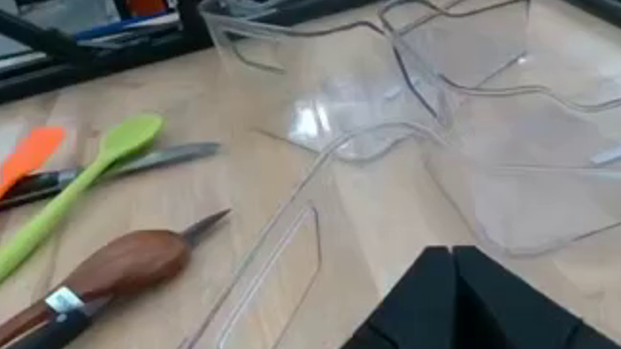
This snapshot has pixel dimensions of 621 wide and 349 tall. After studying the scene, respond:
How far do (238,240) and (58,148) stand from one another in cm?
26.8

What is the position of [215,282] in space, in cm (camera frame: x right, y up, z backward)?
(-5.5, -6.4, -37.6)

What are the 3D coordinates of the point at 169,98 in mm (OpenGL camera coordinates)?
(-137, 75, -635)

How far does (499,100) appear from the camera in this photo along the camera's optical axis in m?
0.474

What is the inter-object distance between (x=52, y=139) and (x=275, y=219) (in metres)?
0.272

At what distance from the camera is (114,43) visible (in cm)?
75.1

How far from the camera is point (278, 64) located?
437 mm

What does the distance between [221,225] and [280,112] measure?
10.7cm

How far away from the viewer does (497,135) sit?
43.3 centimetres

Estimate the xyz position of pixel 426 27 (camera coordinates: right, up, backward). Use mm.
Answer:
(83, 104, -432)

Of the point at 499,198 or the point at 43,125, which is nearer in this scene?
the point at 499,198

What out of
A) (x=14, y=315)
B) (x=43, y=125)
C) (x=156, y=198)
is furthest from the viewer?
(x=43, y=125)

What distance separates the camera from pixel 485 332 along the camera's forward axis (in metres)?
0.077

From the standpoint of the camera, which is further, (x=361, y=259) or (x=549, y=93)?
(x=549, y=93)

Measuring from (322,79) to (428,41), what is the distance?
0.289 feet

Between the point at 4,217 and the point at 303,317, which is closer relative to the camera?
the point at 303,317

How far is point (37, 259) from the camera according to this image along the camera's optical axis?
0.443 metres

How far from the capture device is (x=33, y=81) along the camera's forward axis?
72.9 cm

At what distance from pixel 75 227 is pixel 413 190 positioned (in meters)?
0.245

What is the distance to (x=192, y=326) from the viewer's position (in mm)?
348

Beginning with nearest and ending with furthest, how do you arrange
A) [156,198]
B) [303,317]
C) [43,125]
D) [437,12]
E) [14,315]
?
[303,317] < [14,315] < [437,12] < [156,198] < [43,125]

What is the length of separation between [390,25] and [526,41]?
21.0 cm

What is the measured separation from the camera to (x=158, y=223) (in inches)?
17.47
